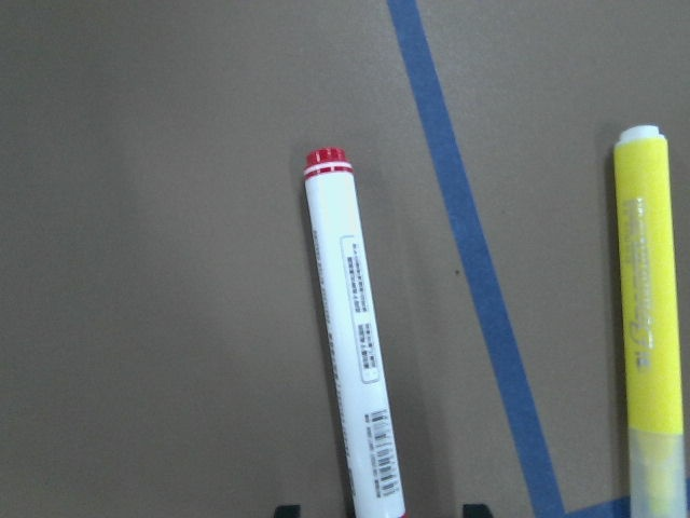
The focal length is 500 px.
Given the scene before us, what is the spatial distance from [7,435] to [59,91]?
0.361 ft

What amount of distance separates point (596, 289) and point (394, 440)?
8.1 centimetres

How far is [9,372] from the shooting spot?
0.507 feet

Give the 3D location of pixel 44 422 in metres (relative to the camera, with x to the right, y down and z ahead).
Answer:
(-0.092, 0.050, 0.153)

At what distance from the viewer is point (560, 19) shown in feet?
0.558

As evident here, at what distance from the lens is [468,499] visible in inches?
6.07

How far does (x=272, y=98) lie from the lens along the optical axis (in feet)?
0.540

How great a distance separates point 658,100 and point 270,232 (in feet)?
0.452

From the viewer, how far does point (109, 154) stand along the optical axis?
0.529ft

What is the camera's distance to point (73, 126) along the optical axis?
0.162 meters

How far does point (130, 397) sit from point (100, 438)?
15mm

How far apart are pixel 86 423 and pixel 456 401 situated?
0.115 metres

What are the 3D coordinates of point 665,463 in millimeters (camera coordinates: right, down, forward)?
(95, 60, 147)

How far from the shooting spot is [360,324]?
14.3 cm

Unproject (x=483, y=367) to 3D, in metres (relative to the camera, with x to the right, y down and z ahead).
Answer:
(0.044, 0.034, 0.158)

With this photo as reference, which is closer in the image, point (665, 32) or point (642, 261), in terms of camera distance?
point (642, 261)

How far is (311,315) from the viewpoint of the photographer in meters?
0.158

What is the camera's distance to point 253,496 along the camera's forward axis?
0.153 meters

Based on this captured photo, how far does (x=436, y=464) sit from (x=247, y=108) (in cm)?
12.8
